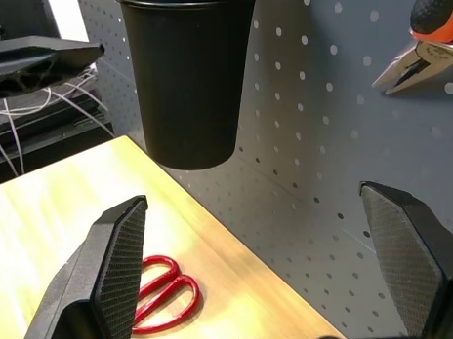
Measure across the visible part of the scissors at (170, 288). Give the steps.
Real span ≈ 7.4 cm
Edge pixels: (164, 329), (174, 261)
Span in the image = √((174 - 164)² + (329 - 261)²) = 69 px
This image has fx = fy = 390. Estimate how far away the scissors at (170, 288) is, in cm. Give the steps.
Depth = focal length × real span / span in the image = 390 × 7.4 / 69 = 41.8 cm
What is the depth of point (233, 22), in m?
0.196
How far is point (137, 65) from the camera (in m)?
0.216
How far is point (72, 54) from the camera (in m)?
0.192
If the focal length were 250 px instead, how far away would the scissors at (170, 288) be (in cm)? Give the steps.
Depth = focal length × real span / span in the image = 250 × 7.4 / 69 = 26.8 cm
